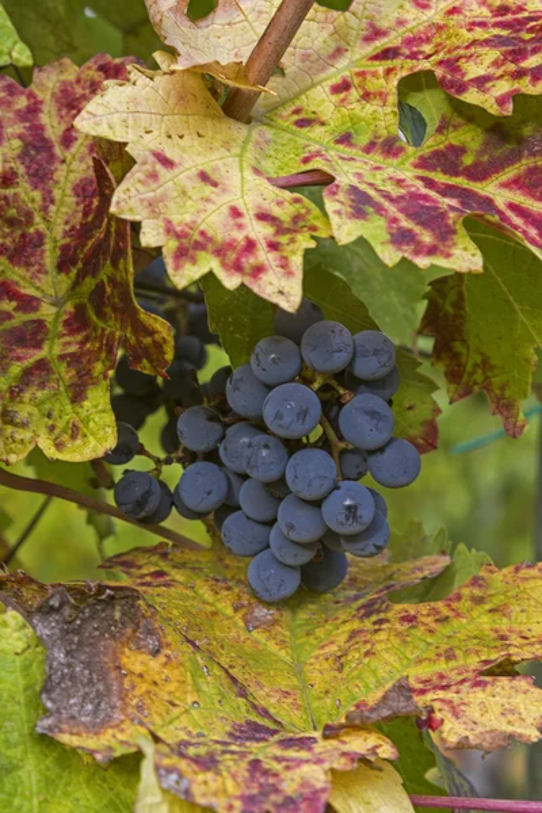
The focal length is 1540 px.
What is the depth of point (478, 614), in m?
0.381
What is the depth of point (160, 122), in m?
0.342
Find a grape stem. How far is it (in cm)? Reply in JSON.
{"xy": [334, 443], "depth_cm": 37.6}
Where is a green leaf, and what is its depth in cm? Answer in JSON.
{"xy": [412, 380], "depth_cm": 41.9}
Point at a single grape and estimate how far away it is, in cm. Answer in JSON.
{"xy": [292, 411], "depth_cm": 35.9}
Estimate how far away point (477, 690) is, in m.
0.352
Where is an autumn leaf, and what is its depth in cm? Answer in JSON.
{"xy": [202, 187], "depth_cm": 33.9}
